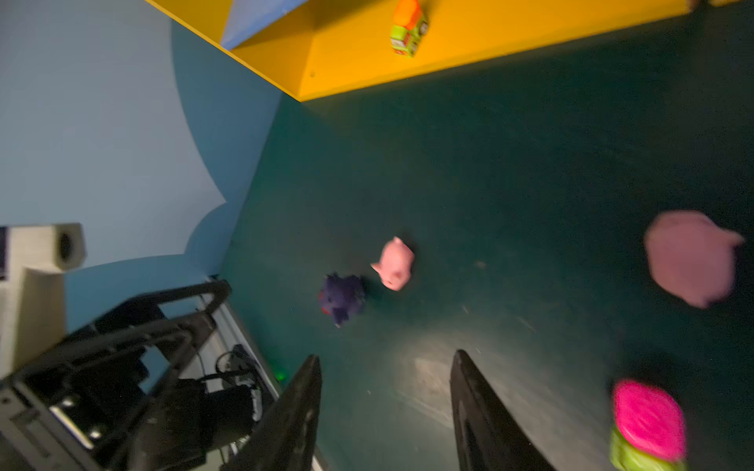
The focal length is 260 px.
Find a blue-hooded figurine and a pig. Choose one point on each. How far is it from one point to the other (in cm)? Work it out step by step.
Blue-hooded figurine: at (341, 295), depth ≈ 26.8 cm
Pig: at (394, 265), depth ≈ 26.3 cm
Difference in the image plane ≈ 6.0 cm
Depth difference = 26.8 − 26.3 = 0.5 cm
Distance = √(difference in the image plane² + depth difference²) = √(6.0² + 0.5²) = 6.0 cm
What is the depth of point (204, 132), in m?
0.509
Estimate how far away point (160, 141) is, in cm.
47.1
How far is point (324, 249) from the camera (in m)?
0.371
